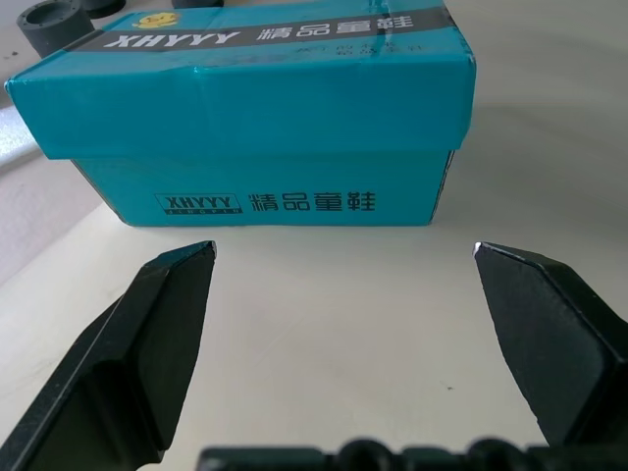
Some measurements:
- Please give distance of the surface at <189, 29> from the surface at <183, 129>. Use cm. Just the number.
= 7.3
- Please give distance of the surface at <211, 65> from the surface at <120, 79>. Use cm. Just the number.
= 4.5
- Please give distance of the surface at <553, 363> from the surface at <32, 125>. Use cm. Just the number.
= 24.5
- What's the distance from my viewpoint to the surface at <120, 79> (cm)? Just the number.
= 17.7
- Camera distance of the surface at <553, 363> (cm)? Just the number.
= 7.1
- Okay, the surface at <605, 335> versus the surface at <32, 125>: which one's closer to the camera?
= surface at <605, 335>
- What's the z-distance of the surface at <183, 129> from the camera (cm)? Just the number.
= 18.8
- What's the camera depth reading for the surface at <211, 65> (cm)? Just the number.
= 16.9
